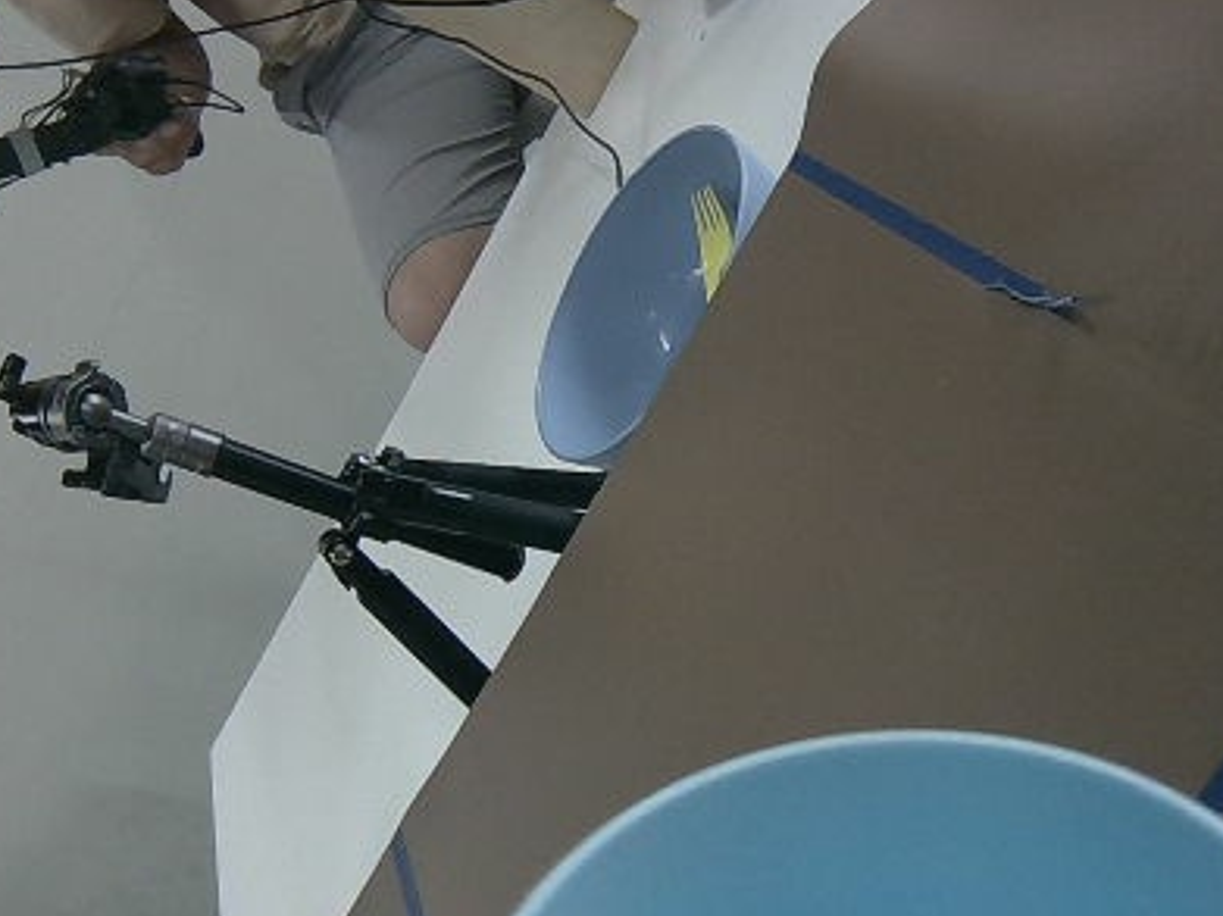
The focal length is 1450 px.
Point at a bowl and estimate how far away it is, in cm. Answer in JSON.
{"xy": [636, 295], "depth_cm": 85.9}
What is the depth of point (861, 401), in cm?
56.0
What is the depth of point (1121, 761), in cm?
39.9
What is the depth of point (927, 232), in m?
0.565
